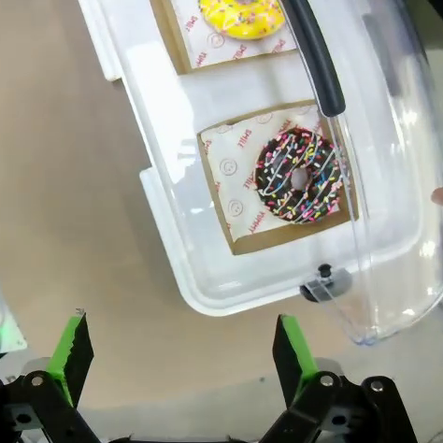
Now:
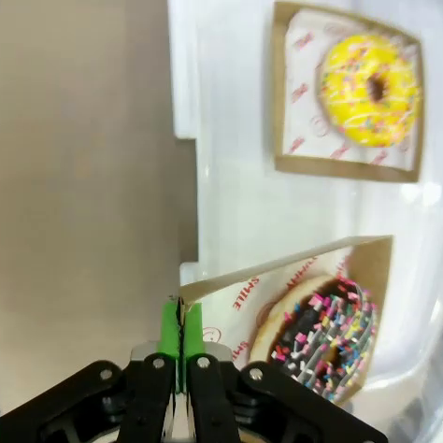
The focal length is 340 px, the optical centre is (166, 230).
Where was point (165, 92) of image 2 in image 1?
[98, 58]
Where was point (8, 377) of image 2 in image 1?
[44, 327]
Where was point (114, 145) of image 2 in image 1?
[75, 105]
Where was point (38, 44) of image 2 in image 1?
[10, 58]
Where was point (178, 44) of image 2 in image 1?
[90, 23]
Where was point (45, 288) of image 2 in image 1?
[54, 230]
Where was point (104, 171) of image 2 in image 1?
[73, 125]
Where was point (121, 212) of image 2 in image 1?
[92, 150]
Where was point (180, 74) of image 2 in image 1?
[97, 40]
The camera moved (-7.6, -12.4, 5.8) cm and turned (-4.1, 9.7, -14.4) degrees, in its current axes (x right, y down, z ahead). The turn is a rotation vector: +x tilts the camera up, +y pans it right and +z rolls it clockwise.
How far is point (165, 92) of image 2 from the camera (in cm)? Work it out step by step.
Match in image 1: (98, 58)
Lens distortion: too large to triangulate
Depth by eye ≈ 24.9 cm
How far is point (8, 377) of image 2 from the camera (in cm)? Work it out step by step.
Match in image 1: (44, 327)
Lens distortion: too large to triangulate
Depth by eye ≈ 34.4 cm
